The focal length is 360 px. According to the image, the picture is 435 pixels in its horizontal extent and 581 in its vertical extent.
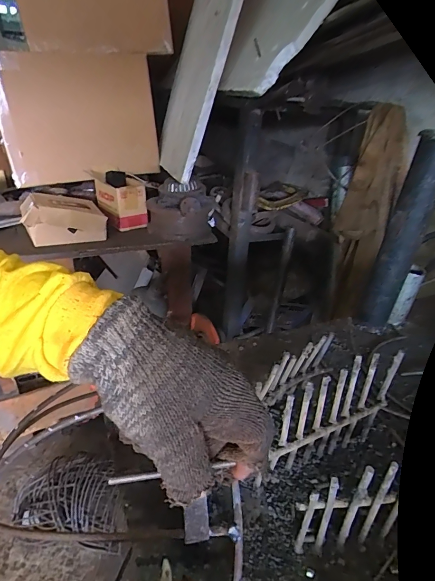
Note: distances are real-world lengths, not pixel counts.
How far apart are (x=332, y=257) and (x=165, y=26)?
3.215ft

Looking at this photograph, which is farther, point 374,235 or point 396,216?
point 374,235

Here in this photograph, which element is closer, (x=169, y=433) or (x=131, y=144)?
(x=169, y=433)

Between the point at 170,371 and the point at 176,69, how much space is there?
1390mm

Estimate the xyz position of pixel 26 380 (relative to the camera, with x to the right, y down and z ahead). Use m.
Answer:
(-0.692, 0.327, 1.302)

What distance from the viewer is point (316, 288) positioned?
1.301m

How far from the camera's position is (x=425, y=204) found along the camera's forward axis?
1.508 ft

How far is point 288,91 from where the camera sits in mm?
869

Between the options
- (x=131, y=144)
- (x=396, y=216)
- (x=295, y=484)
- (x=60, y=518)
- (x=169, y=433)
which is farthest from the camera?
(x=131, y=144)

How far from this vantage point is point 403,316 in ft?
1.943

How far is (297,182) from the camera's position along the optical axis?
1465mm

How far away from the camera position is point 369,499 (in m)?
0.291

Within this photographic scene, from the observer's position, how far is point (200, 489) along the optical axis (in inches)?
9.02

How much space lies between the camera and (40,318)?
0.215 meters

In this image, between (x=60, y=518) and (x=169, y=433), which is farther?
(x=60, y=518)

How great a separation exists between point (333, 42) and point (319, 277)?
696 millimetres

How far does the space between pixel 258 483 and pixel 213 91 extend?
971 mm

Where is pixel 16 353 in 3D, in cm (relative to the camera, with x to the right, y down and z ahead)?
(-12.5, 3.9, 22.3)

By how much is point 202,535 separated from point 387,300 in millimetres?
435

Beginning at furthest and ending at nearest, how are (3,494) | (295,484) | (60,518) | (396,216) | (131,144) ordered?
(131,144) → (3,494) → (60,518) → (396,216) → (295,484)

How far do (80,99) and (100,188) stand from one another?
14.79 inches

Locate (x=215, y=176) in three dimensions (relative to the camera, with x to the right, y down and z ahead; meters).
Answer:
(-0.010, -0.528, 1.665)

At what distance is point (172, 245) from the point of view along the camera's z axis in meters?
1.216
